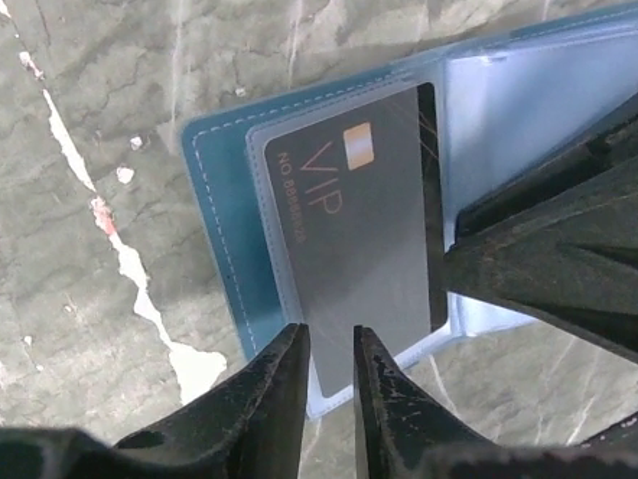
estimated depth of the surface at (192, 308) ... 6.5 inches.
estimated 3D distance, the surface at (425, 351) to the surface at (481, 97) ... 3.5 inches.
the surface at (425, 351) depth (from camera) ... 7.7 inches.
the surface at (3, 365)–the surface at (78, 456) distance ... 5.5 inches.
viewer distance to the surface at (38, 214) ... 5.6 inches.
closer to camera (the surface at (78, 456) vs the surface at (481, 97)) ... The surface at (78, 456).
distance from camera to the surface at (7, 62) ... 5.1 inches.
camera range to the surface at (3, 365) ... 6.1 inches.
